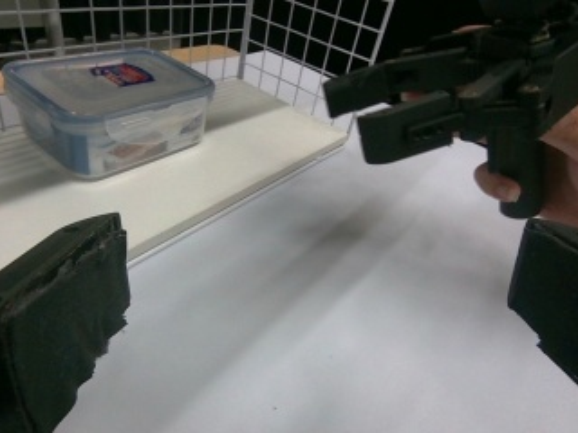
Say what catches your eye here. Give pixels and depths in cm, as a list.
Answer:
- blue-rimmed lid (105,109): 23.7 cm

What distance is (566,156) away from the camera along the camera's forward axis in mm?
227

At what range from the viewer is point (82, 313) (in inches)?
2.77

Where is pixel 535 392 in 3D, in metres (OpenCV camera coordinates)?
(0.140, 0.100, 0.223)

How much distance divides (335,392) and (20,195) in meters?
0.216

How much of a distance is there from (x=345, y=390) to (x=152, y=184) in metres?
0.182

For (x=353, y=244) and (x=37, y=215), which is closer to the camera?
(x=37, y=215)

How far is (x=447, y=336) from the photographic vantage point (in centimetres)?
24.2

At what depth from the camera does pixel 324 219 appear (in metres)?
0.309

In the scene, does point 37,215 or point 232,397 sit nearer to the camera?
point 232,397

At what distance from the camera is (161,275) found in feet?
0.759

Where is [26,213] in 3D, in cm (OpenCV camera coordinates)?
(-15.4, -0.2, 22.5)

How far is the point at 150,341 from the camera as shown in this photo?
0.645 feet

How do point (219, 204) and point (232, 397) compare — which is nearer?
point (232, 397)

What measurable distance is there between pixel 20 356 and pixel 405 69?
0.238 meters

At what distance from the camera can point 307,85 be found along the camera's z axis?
51.5 centimetres

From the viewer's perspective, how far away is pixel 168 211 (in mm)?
255

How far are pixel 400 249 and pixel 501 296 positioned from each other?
77 mm
